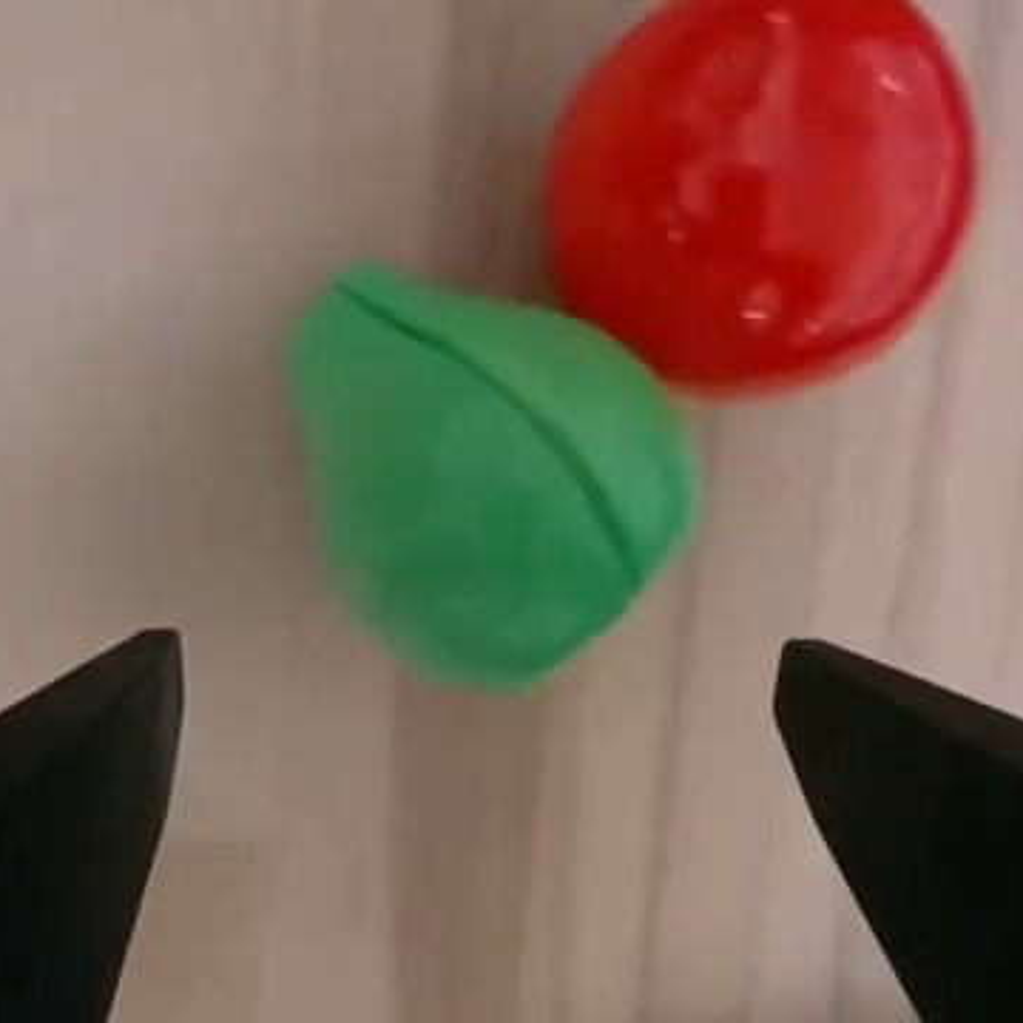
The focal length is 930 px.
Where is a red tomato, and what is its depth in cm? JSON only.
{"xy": [765, 146], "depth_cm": 11.3}
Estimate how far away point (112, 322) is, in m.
0.142
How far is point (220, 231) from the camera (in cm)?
14.3
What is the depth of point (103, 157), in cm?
13.9
